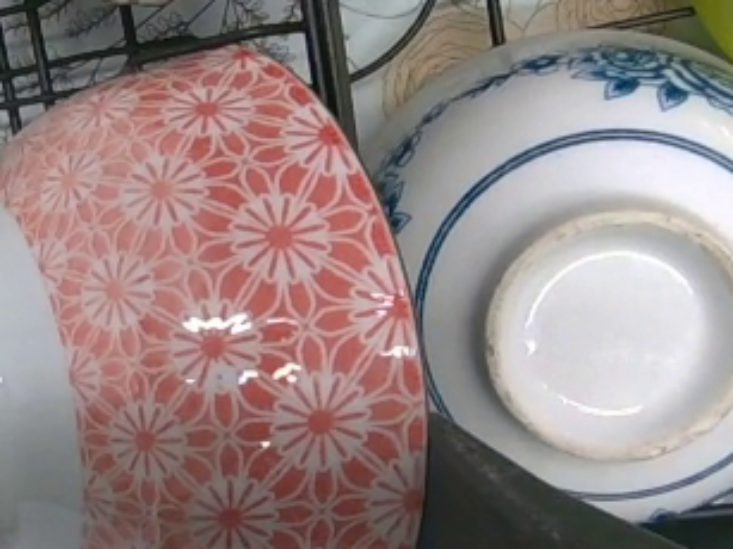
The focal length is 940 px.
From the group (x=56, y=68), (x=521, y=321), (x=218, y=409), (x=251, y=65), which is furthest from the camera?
(x=56, y=68)

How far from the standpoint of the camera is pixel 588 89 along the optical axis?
0.195 meters

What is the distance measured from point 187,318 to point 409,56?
0.149 meters

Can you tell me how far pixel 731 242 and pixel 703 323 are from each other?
0.053 ft

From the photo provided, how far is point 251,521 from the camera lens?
5.01 inches

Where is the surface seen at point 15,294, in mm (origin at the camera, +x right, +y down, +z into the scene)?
(-51, 3, 130)

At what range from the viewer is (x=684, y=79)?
0.654ft

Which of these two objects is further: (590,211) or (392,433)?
(590,211)

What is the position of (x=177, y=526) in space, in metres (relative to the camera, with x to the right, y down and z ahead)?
(-0.026, 0.035, 0.127)

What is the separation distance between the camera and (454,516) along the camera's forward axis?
124 millimetres

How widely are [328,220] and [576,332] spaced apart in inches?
2.73

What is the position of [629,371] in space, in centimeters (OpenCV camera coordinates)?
(4.8, 1.8, 18.4)

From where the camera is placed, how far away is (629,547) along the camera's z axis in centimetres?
9.4

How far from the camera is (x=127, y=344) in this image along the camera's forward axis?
12.5 cm

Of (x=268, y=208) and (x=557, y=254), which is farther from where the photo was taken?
(x=557, y=254)

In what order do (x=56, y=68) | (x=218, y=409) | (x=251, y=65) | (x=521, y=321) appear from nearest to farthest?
(x=218, y=409)
(x=251, y=65)
(x=521, y=321)
(x=56, y=68)

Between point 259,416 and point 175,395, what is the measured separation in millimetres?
12

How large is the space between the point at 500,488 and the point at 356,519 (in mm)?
27

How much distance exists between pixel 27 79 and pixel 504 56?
5.24 inches

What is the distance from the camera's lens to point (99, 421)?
0.125 metres

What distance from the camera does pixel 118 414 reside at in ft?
0.408

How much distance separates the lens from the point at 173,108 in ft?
0.468

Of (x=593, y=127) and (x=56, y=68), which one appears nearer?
(x=593, y=127)
